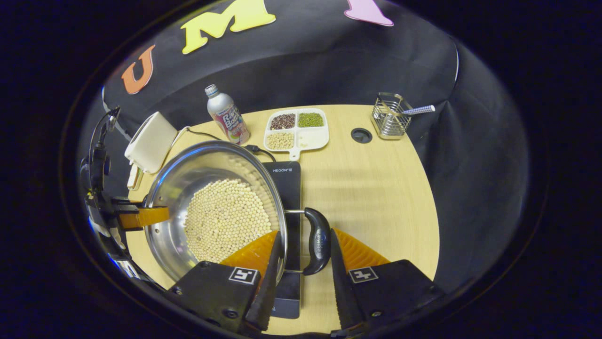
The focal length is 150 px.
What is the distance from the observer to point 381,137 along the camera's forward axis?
1.080 ft

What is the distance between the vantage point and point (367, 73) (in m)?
0.366

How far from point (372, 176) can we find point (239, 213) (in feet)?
0.833

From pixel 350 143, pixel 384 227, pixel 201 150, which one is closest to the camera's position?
pixel 201 150

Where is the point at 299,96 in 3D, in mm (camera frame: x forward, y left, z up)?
(479, 12, 311)

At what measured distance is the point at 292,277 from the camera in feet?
0.558

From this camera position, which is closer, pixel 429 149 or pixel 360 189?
pixel 360 189

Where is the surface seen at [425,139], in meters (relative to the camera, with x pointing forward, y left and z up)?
(0.606, -0.673, 0.212)

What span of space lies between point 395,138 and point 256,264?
0.383 metres

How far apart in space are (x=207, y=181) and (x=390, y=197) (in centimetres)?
33.6

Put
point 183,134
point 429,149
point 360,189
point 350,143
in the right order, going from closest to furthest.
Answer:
point 360,189 < point 350,143 < point 183,134 < point 429,149

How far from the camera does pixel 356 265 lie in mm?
75

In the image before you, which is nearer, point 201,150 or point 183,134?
point 201,150

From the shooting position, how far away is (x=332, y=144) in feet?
1.104

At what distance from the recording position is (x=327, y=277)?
0.636ft

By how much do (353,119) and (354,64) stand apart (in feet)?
0.761

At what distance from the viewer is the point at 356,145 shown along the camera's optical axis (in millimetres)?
327

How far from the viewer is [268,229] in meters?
0.184

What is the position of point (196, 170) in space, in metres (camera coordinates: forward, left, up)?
(0.208, 0.177, 0.006)

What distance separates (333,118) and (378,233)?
334 mm

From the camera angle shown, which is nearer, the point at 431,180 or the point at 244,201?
the point at 244,201

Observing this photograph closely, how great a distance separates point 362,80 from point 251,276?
591mm

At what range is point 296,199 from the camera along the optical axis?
233 millimetres
